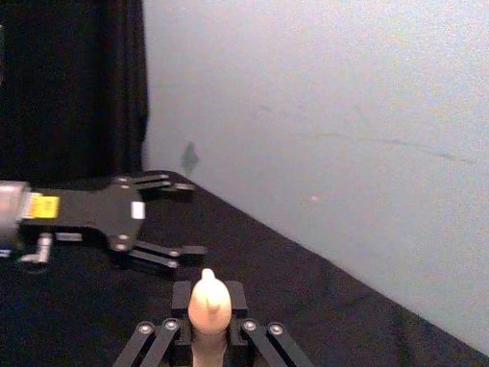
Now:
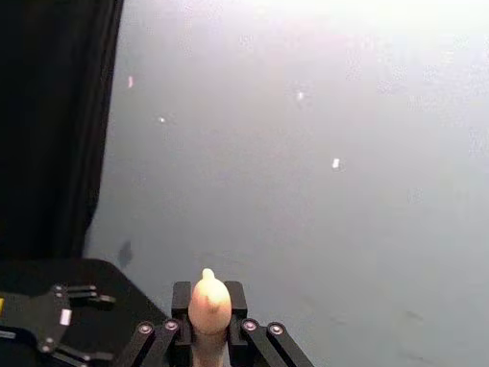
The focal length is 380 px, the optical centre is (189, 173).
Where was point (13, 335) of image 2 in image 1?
[80, 237]
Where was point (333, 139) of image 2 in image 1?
out of view
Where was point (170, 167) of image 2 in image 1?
[227, 43]
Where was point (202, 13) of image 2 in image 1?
out of view
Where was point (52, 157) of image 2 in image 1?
[90, 67]
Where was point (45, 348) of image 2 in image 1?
[120, 246]
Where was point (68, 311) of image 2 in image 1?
[140, 204]
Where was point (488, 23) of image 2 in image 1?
out of view
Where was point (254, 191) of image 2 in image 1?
[348, 36]
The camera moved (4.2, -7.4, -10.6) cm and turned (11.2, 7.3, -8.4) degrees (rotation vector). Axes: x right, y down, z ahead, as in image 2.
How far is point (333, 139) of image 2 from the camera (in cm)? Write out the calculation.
In image 1: out of view, so can't triangulate
Depth by eye ≈ 48.8 cm
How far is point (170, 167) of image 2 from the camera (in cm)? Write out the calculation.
In image 1: (227, 43)
Lens distortion: small
Corrected for the turn = (227, 43) rotated by (-11.2, -7.3, 8.4) degrees = (190, 125)
Parallax in y = 125 - 167 = -42 px
Pixels from centre = 125 - 173 = -48 px
Depth = (focal length * move down - pixels from centre * move ahead) / parallax = (380 * (-7.4) - (-48) * (-10.6)) / (-42) = (-2812 - 508.8) / (-42) = -3320.8 / (-42) = 79.1 cm
